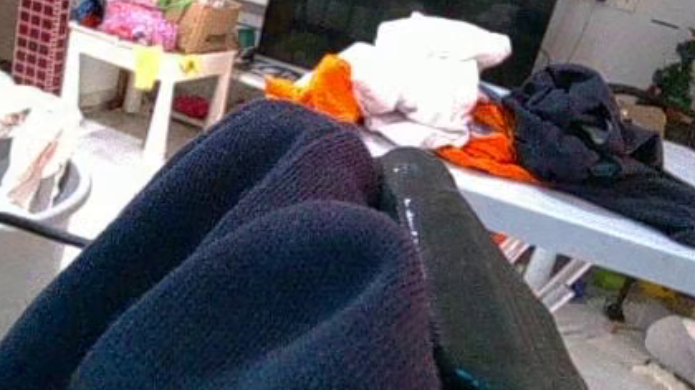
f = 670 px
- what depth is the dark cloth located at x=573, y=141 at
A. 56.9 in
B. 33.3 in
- B
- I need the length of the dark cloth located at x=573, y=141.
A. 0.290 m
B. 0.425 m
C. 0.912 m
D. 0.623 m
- A
